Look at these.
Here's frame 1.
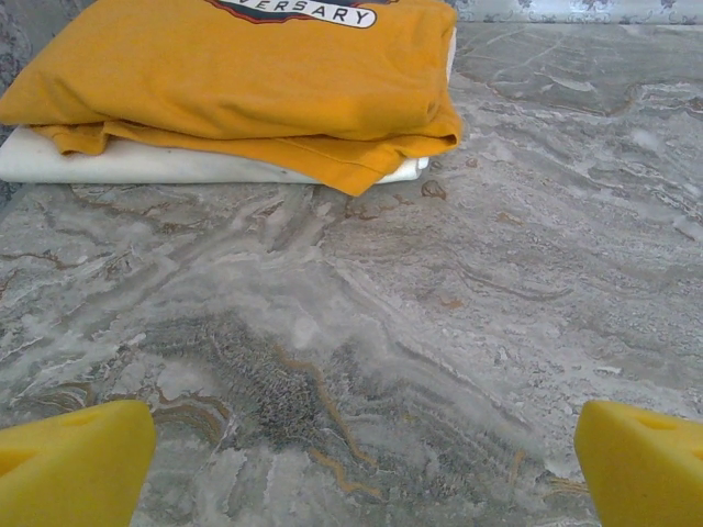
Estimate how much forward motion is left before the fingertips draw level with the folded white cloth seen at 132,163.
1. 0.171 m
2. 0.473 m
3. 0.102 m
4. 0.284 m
1

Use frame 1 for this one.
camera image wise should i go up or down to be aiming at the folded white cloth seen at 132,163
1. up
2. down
1

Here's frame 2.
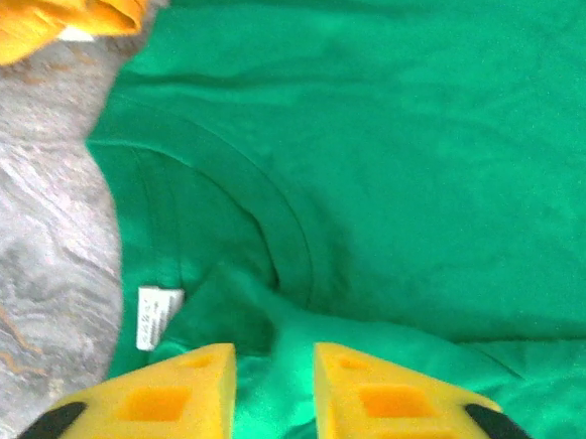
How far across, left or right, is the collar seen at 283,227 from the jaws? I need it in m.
0.005 m right

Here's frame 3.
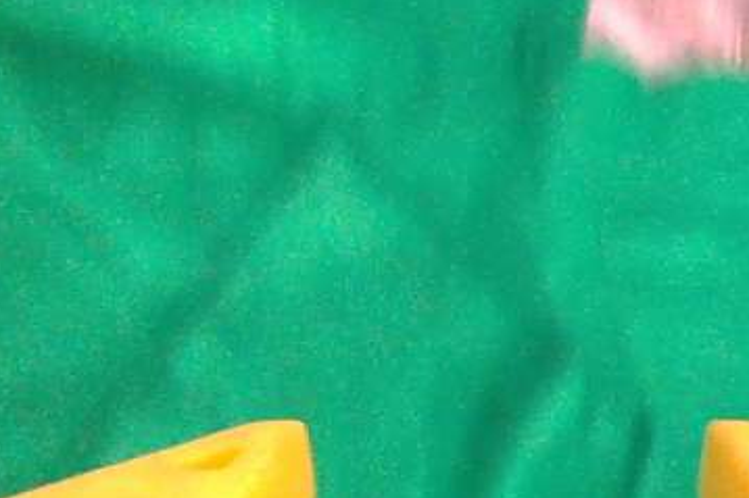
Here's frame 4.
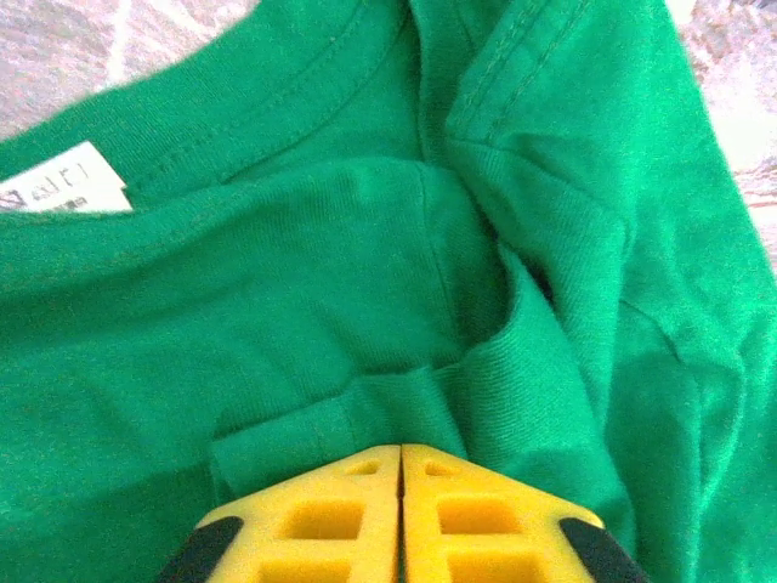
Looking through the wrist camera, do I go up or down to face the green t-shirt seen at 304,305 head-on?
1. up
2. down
1

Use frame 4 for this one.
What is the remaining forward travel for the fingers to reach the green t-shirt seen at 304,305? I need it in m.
0.012 m

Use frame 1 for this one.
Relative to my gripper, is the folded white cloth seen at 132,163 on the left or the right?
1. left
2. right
1

